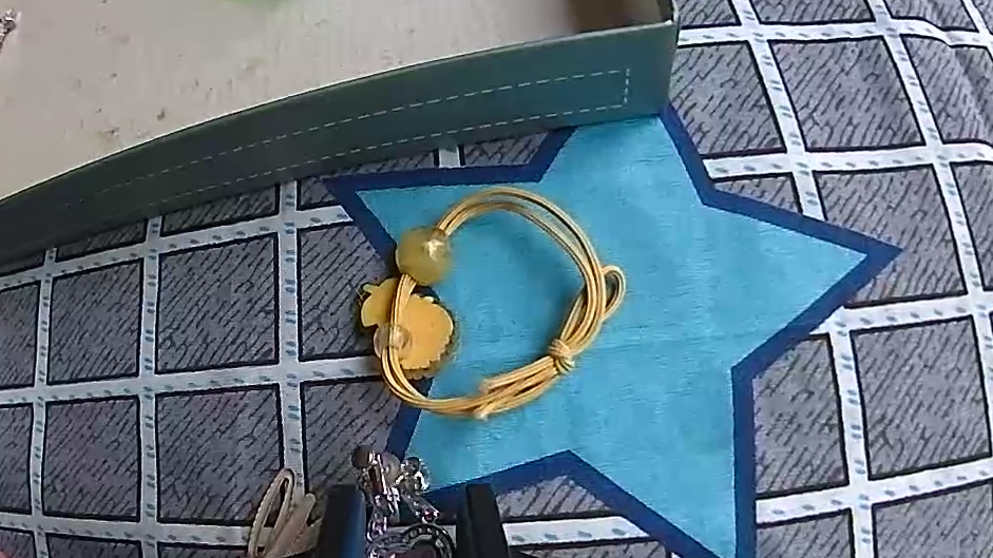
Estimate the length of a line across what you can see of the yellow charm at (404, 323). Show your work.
Actual span: about 2.4 cm
Endpoints: (363, 287), (443, 356)
Span in pixels = sqrt((443 - 363)^2 + (356 - 287)^2) = 106 px
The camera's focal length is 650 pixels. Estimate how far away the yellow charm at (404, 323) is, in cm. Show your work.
Distance from the camera = focal length * actual span / span in pixels = 650 * 2.4 / 106 = 14.7 cm
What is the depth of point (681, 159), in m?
0.138
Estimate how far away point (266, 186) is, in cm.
16.6
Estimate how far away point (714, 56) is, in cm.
14.0
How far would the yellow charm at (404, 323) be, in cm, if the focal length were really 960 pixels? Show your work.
Distance from the camera = focal length * actual span / span in pixels = 960 * 2.4 / 106 = 21.7 cm
